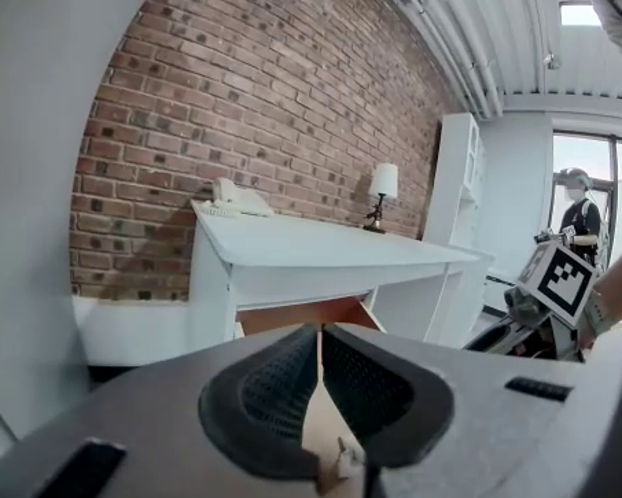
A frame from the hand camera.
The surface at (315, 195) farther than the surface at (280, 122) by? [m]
0.210
